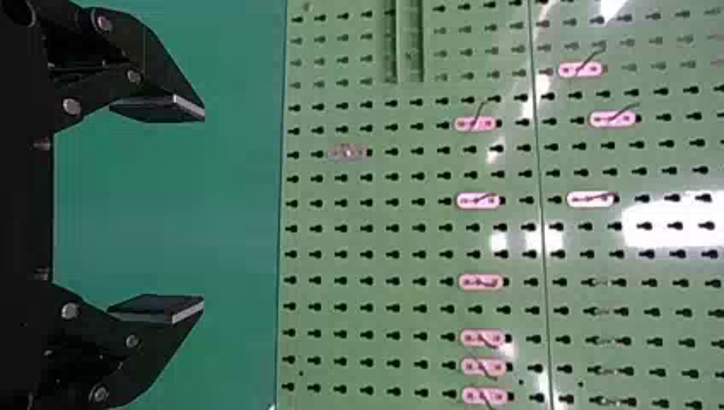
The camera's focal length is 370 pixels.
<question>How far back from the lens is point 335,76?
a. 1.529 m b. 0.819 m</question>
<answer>b</answer>
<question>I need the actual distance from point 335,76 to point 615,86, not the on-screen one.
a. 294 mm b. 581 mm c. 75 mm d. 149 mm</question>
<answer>b</answer>
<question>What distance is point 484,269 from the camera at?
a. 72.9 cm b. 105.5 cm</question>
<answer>a</answer>
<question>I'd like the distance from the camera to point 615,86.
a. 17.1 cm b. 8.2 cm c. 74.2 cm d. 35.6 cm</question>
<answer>c</answer>
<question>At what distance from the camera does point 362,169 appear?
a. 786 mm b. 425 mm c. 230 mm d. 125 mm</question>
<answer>a</answer>
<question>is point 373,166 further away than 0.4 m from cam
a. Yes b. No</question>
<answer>a</answer>
